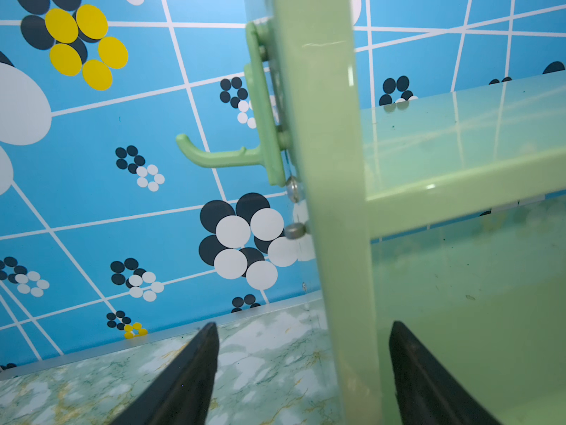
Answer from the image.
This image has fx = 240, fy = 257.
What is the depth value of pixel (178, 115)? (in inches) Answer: 13.3 inches.
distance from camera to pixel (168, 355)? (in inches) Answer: 15.1 inches.
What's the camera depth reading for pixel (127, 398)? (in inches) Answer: 13.4 inches.
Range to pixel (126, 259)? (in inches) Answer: 16.2 inches.
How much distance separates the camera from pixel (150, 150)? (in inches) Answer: 13.9 inches.
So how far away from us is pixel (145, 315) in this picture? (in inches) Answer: 17.7 inches.
